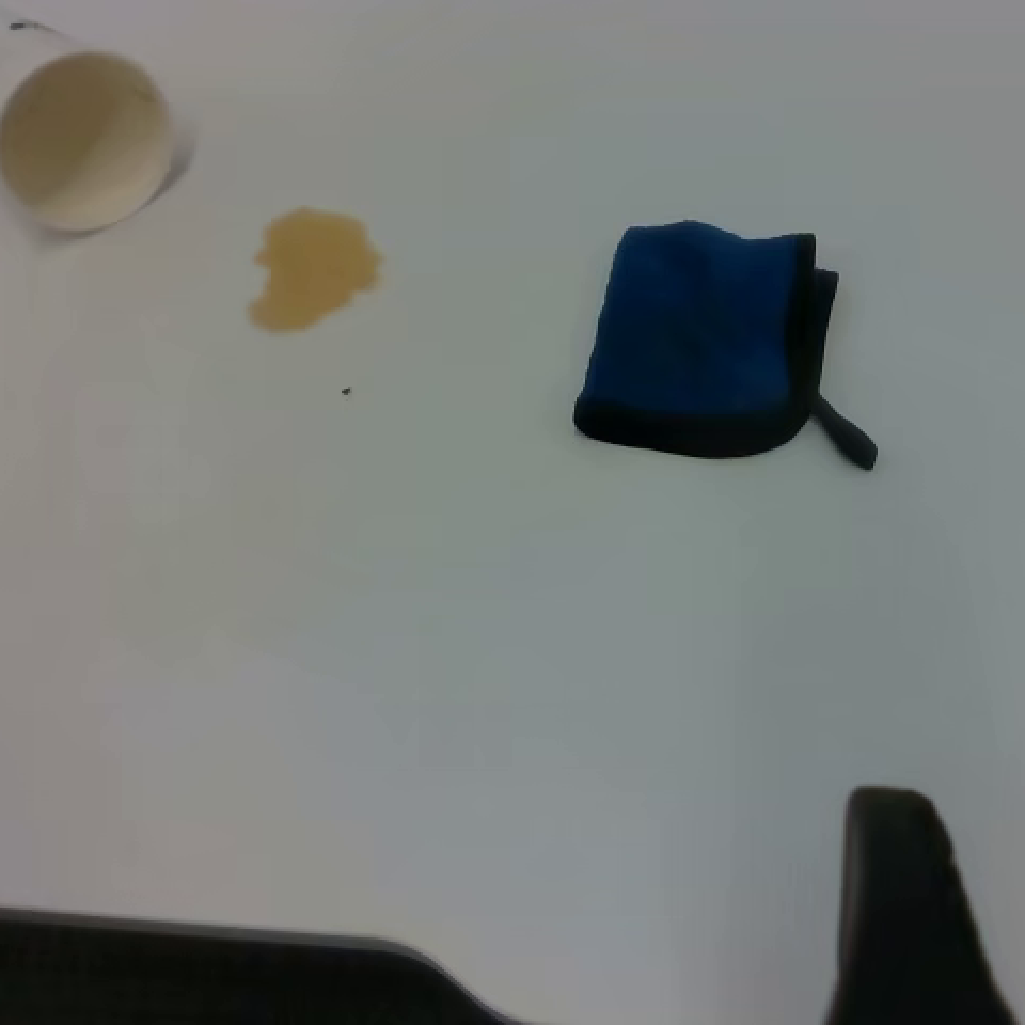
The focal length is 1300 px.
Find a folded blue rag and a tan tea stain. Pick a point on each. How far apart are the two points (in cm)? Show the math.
Folded blue rag: pixel (701, 342), depth ≈ 58.5 cm
Tan tea stain: pixel (312, 267), depth ≈ 63.8 cm
Offset across the image ≈ 19.2 cm
Depth offset = 63.8 − 58.5 = 5.3 cm
Straight-line distance = √(offset across the image² + depth offset²) = √(19.2² + 5.3²) = 19.9 cm
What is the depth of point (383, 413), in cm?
59.0
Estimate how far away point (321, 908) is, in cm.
47.3
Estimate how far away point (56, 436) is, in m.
0.587
